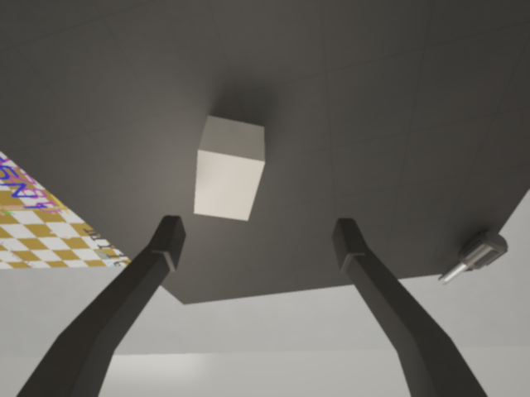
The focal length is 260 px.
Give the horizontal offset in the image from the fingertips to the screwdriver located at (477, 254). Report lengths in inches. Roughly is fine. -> Right by 8 inches
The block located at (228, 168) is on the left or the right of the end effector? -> Left
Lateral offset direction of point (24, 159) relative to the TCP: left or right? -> Left
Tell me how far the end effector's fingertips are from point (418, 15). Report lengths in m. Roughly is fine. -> 0.13 meters
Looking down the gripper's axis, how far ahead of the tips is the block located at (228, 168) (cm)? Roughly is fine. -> 2 centimeters
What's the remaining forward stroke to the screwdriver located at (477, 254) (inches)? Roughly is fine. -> 2 inches
